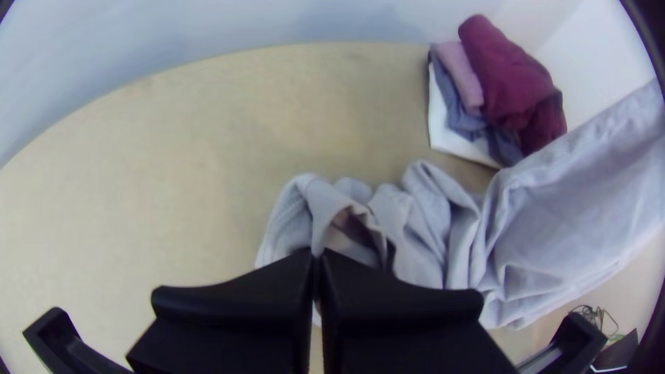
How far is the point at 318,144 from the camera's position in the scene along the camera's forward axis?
0.797ft

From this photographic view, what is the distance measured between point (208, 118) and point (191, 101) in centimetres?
3.6

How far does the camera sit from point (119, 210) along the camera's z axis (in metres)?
0.169

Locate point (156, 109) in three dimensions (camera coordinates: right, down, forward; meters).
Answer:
(-0.180, -0.093, 0.216)

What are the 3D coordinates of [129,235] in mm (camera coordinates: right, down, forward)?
(-168, 39, 166)

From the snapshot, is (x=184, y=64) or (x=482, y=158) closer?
(x=184, y=64)

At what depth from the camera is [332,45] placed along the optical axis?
320 millimetres

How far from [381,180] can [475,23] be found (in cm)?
25.7

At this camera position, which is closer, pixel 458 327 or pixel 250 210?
pixel 458 327

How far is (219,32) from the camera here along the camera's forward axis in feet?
0.864

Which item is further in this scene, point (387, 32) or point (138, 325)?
point (387, 32)

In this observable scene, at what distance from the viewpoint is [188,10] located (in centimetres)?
20.5

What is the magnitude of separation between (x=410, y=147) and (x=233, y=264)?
0.234 m

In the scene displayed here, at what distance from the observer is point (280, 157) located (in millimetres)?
228

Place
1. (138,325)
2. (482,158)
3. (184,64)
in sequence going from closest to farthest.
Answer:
(138,325) → (184,64) → (482,158)

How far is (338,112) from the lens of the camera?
26.6cm

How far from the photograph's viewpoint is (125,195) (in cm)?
17.6

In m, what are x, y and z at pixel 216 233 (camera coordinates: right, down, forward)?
(-0.084, 0.036, 0.188)

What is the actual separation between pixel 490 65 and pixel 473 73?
0.100 ft

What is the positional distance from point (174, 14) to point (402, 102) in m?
0.333

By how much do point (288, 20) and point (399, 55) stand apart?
0.199 meters

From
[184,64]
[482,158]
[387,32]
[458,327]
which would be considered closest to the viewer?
[458,327]

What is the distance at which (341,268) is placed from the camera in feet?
0.244
